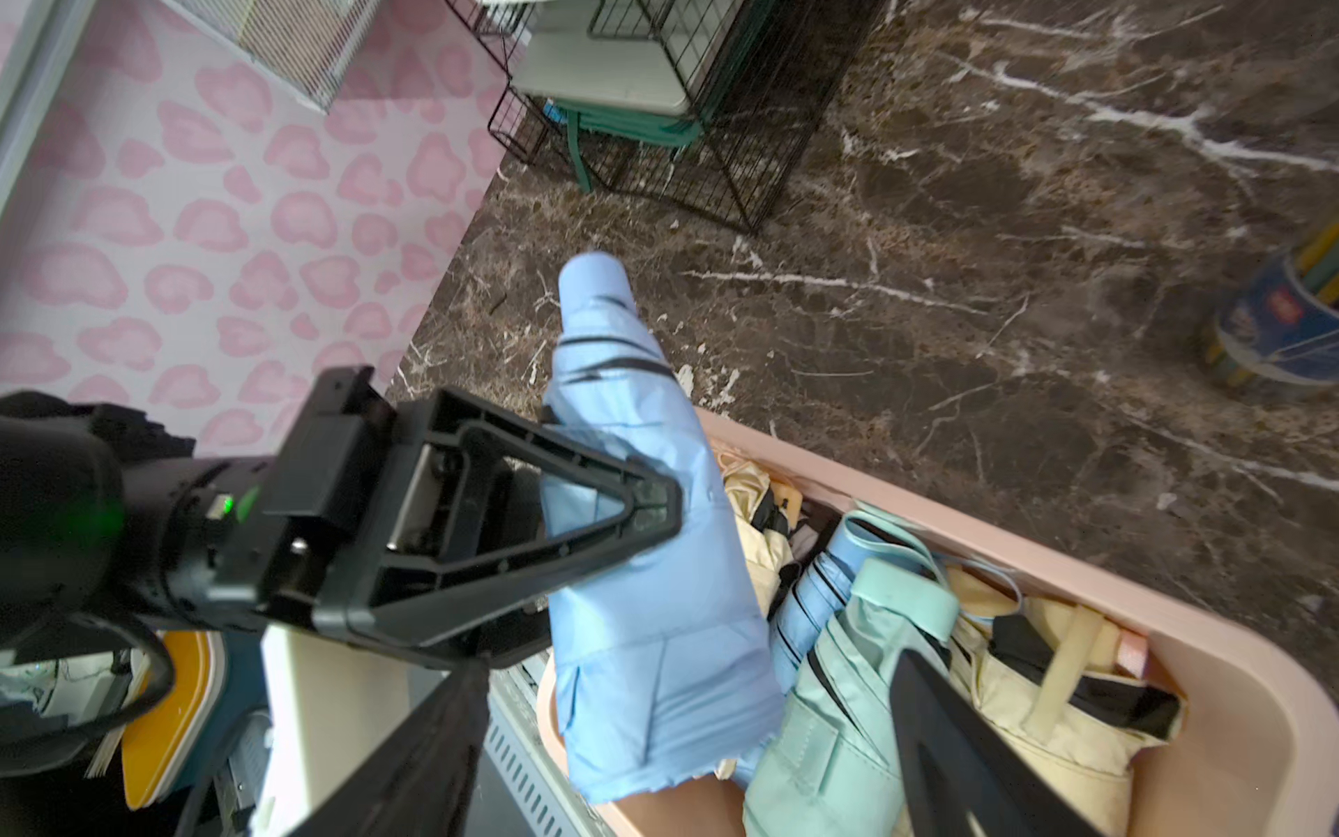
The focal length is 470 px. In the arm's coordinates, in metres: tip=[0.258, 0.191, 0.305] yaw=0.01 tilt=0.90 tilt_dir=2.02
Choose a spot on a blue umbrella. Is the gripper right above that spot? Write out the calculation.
Blue umbrella: at (662, 658)
Going straight down, the gripper lands at: (747, 667)
Error right in the image ≈ -0.019 m
Error up in the image ≈ 0.002 m
Image right, in the arm's axes = (cos(yaw), sin(yaw)) = (cos(0.01), sin(0.01)) = (1.000, 0.010)
Image up, in the arm's axes = (-sin(yaw), cos(yaw)) = (-0.010, 1.000)
Move = error right × image right + error up × image up = -0.019 × (1.000, 0.010) + 0.002 × (-0.010, 1.000) = (-0.019, 0.002) m
Goal = tip + move = (0.258, 0.191) + (-0.019, 0.002) = (0.239, 0.193) m
Distance to move = √((-0.019)² + 0.002²) = 0.019 m
Lined up (within 0.02 m)? 0.019 < 0.02, so yes
